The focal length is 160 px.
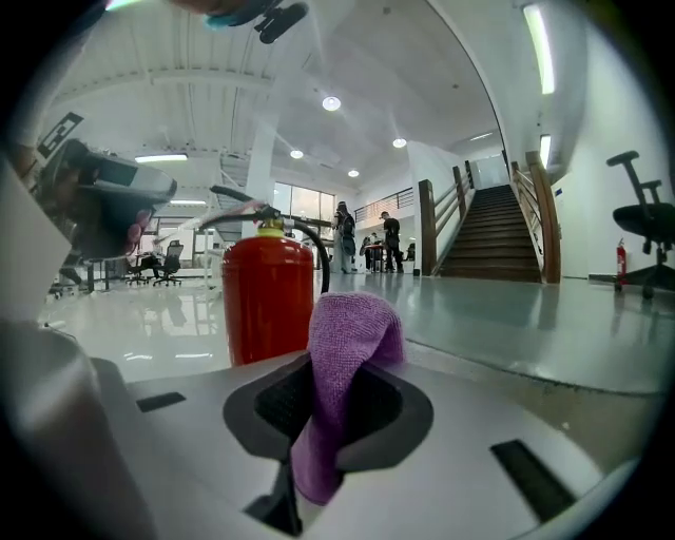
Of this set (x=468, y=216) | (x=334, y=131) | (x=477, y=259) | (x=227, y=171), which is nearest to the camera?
(x=477, y=259)

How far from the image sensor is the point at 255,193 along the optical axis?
170.6 cm

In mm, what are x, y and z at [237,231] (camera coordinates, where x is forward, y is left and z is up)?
(2459, 1665, 712)

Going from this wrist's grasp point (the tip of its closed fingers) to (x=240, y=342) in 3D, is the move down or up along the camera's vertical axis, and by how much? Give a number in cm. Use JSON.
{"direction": "down", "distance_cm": 2.9}

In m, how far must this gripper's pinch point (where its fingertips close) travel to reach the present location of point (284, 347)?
0.088

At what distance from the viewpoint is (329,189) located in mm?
8047

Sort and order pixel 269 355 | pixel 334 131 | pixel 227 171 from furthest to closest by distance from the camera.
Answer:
pixel 334 131 → pixel 227 171 → pixel 269 355

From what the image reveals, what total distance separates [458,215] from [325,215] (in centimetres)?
650.9

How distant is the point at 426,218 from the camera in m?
1.793

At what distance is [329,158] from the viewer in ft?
19.910

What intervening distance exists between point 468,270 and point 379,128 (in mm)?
5964

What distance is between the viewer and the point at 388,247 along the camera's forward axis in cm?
379.4

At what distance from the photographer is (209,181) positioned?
3571 millimetres

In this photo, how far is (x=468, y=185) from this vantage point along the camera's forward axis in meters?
3.546

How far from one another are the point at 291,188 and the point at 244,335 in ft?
28.175

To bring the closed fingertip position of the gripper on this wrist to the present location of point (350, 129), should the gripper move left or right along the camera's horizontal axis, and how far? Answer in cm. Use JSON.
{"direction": "right", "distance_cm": 59.4}

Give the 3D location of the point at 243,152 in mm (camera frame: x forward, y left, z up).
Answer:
(2600, 1916, 2530)

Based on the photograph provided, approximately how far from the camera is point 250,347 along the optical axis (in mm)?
162

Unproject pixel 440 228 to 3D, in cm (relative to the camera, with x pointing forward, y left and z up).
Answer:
(201.7, -153.6, 64.4)

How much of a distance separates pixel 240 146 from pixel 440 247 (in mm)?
4039

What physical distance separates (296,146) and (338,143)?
5.352 feet

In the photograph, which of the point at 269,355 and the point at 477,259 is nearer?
the point at 269,355

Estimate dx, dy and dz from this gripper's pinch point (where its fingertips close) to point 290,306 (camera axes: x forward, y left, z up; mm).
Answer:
(68, 43, 15)

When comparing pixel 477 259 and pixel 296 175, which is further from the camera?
pixel 296 175

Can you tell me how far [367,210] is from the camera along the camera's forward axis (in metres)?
7.914

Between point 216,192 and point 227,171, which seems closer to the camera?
point 216,192

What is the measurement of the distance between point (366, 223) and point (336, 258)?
219.64 inches
